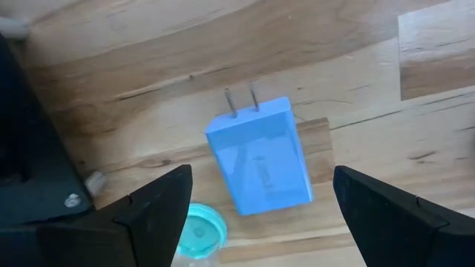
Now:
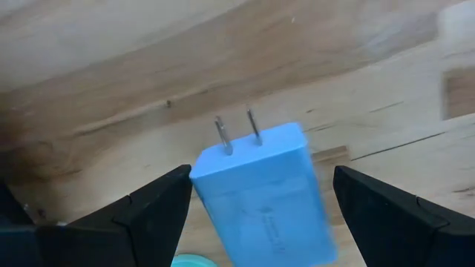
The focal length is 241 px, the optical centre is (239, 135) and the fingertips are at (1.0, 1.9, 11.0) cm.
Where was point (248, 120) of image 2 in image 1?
[250, 94]
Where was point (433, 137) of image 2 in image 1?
[394, 114]
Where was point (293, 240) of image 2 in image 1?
[279, 183]
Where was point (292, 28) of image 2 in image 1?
[287, 24]
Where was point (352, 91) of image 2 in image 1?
[332, 74]
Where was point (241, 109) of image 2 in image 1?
[246, 85]
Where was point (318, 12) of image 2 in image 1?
[309, 12]
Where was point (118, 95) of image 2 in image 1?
[152, 69]
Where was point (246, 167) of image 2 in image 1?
[247, 125]
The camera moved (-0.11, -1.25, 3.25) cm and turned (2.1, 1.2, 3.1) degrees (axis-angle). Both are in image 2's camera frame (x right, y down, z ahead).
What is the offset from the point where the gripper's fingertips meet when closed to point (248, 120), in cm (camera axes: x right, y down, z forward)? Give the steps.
In image 1: (250, 94)
Lens distortion: small
With the camera's turn undone = (250, 94) rotated by (-2.1, -1.2, -3.1) degrees = (243, 103)
Parallax in y = 103 - 120 = -17 px
Pixels from centre = 103 - 135 = -32 px
Depth = (focal length * move down - pixels from centre * move ahead) / parallax = (241 * (-1.25) - (-32) * 3.25) / (-17) = (-301.25 - (-104)) / (-17) = -197.25 / (-17) = 11.6 cm
Right of the camera = (x - centre x) * depth / focal length = (248 - 239) * 11.6 / 241 = 0.4 cm
Down from the camera = (y - centre y) * depth / focal length = (120 - 135) * 11.6 / 241 = -0.7 cm
From the fingertips = (right, down, depth) - fingertips = (0.4, -0.7, 11.6) - (1.0, 1.9, 11.0) = (-0.6, -2.6, 0.6) cm
Is that point where the fingertips would close? no
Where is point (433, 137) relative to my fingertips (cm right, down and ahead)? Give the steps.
In image 1: (394, 114)
Lens distortion: small
With the camera's turn undone = (394, 114) rotated by (-2.1, -1.2, -3.1) degrees = (385, 115)
Parallax in x = 385 - 433 = -48 px
Pixels from centre = 385 - 239 = 146 px
Depth = (focal length * move right - pixels from centre * move ahead) / parallax = (241 * (-0.11) - 146 * 3.25) / (-48) = (-26.51 - 474.5) / (-48) = -501.01 / (-48) = 10.4 cm
Right of the camera = (x - centre x) * depth / focal length = (433 - 239) * 10.4 / 241 = 8.4 cm
Down from the camera = (y - centre y) * depth / focal length = (137 - 135) * 10.4 / 241 = 0.1 cm
From the fingertips = (right, down, depth) - fingertips = (8.4, 0.1, 10.4) - (1.0, 1.9, 11.0) = (7.4, -1.8, -0.6) cm
Is that point where the fingertips would close? no
